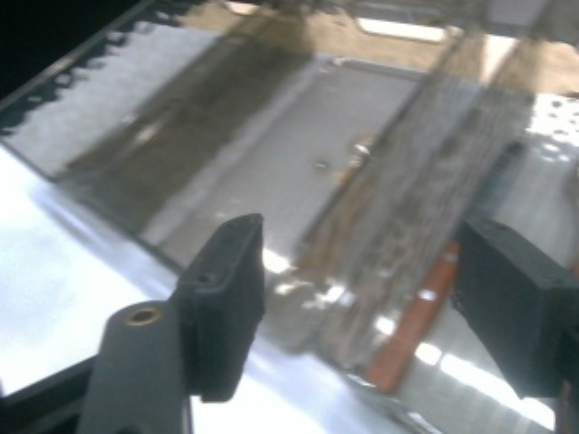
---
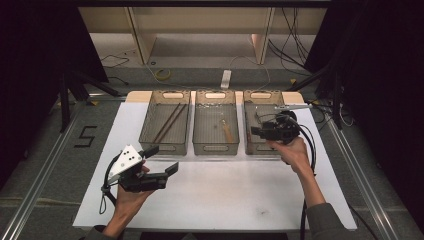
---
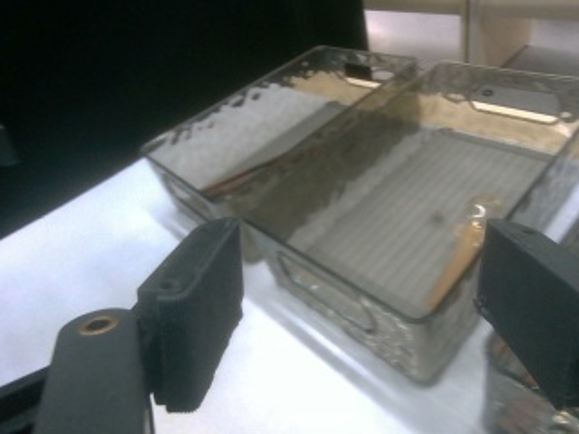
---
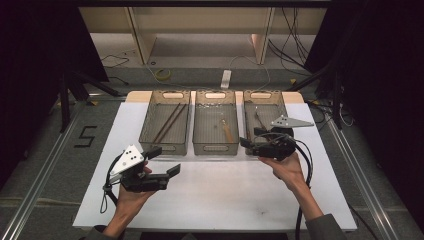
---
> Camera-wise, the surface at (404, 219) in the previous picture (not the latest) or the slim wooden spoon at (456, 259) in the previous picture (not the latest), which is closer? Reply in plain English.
Should be the slim wooden spoon at (456, 259) in the previous picture (not the latest).
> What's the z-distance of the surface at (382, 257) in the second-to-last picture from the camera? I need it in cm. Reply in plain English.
Around 31.3 cm.
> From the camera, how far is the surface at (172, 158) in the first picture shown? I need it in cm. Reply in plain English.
It's about 29.3 cm away.
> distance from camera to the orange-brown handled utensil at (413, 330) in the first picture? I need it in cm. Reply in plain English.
It's 21.2 cm away.
